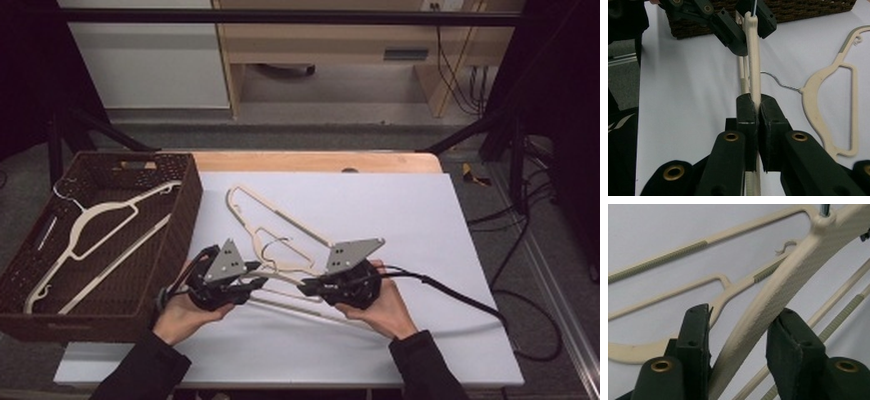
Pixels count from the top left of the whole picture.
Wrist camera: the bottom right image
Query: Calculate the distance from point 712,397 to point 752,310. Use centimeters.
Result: My estimate is 4 centimeters.
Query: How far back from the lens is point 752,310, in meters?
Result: Close to 0.08 meters.
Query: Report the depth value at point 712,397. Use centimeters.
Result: I'd estimate 9 centimeters.
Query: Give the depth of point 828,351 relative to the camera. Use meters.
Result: About 0.21 meters from the camera.
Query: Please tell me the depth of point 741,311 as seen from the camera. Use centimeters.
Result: 24 centimeters from the camera.
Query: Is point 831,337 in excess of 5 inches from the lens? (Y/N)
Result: Y
